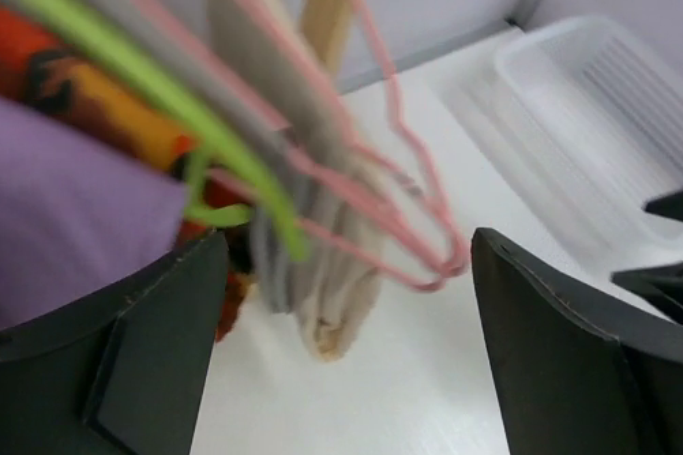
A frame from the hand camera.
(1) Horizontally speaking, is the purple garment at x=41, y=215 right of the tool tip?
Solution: No
